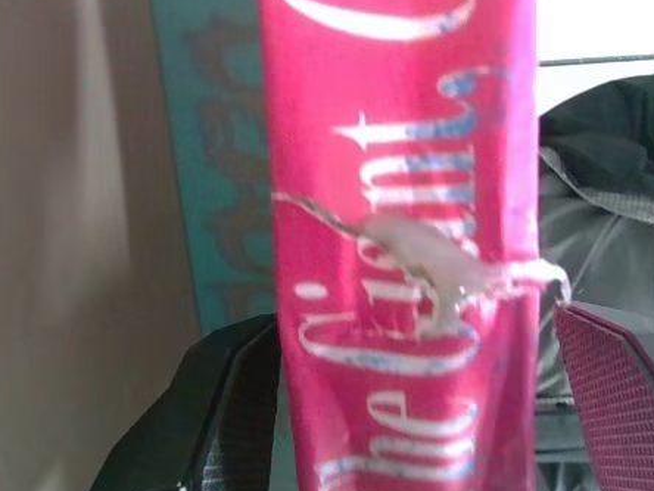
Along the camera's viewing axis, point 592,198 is 55.4 cm out.
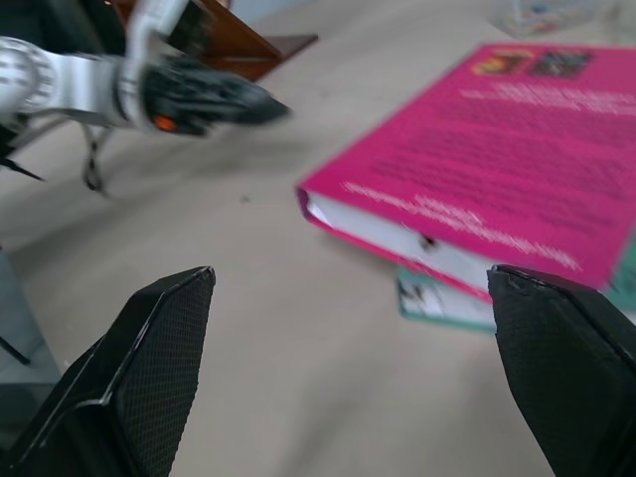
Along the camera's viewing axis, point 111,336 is 6.5 cm out.
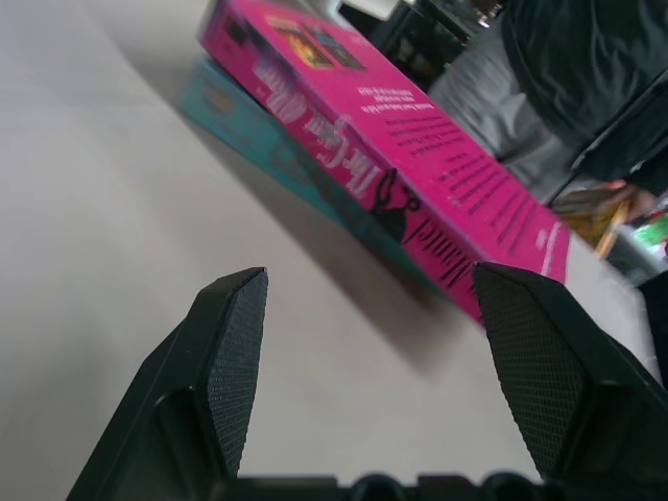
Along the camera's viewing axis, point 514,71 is 73.8 cm out.
